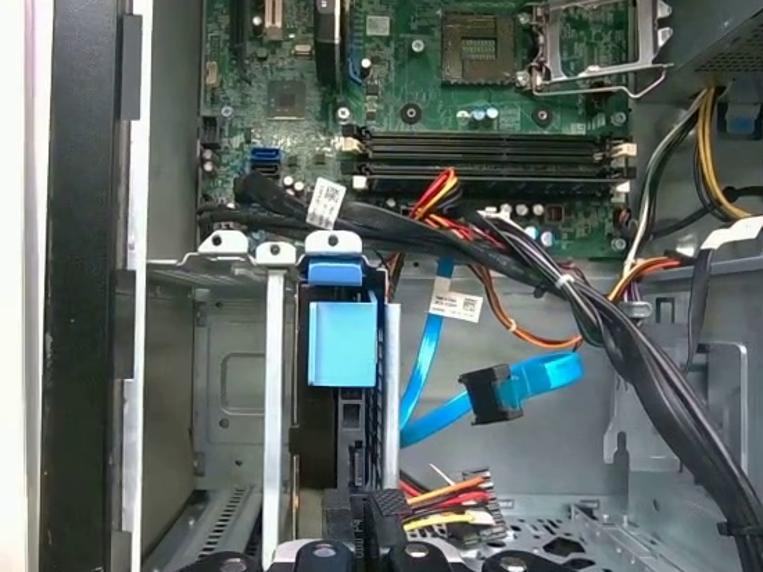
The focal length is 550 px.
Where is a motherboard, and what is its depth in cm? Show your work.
Pixel: (371, 78)
Opposite edges: (203, 111), (629, 111)
Span in pixels = 629 - 203 = 426 px
Physical span ≈ 24.3 cm
Depth = focal length * physical span / span in pixels = 550 * 24.3 / 426 = 31.4 cm
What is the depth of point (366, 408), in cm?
17.6
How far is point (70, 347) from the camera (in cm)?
15.2
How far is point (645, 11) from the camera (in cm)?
29.0
